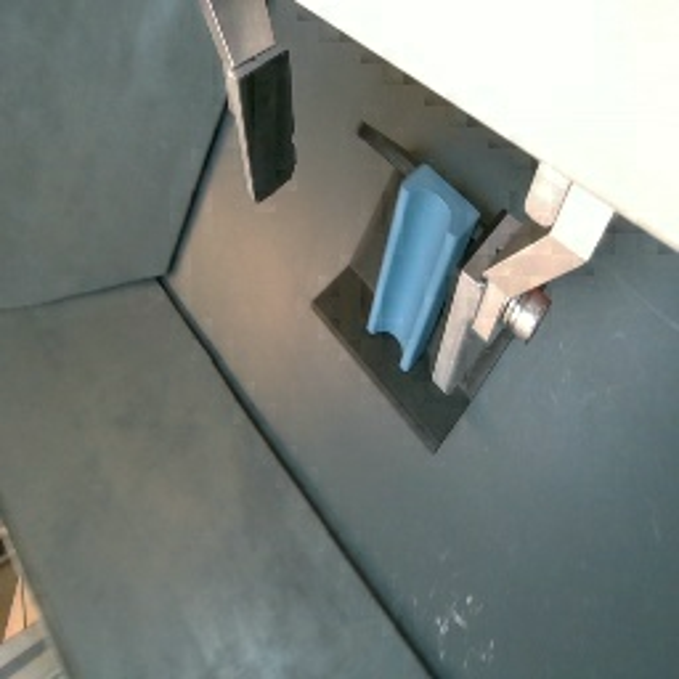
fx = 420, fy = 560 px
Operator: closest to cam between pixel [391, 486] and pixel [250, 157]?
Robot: pixel [250, 157]
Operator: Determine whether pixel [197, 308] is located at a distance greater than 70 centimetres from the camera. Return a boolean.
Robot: false
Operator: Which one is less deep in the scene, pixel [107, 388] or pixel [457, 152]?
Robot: pixel [457, 152]
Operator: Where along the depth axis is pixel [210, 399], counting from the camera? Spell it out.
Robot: forty centimetres
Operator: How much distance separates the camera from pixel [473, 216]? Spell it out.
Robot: twenty-two centimetres
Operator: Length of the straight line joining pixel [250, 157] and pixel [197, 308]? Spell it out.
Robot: twenty-nine centimetres
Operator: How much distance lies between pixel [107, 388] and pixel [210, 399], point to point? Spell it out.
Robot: ten centimetres
